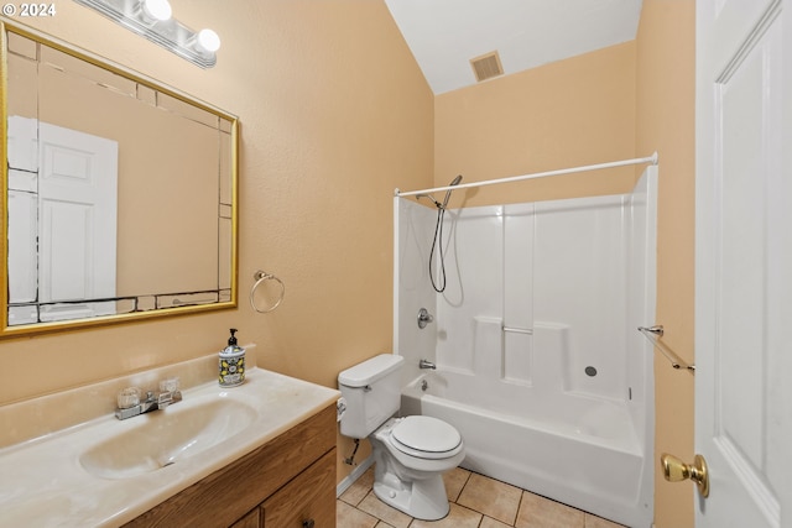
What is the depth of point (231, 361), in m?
1.10
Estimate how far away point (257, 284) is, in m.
1.31
